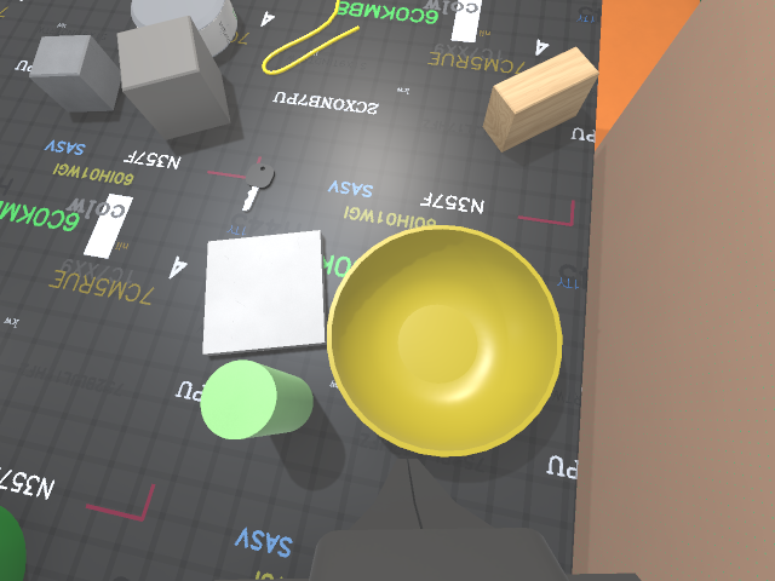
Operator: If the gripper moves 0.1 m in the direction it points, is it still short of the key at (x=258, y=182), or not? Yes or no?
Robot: Yes
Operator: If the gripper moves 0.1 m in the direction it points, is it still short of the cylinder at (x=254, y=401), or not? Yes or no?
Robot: No
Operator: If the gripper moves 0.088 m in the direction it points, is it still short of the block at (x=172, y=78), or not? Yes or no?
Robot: Yes
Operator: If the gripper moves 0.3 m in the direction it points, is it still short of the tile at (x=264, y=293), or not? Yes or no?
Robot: No
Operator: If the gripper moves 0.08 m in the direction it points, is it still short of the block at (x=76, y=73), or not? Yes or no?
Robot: Yes
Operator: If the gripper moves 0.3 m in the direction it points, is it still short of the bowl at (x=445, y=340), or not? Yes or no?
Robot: No
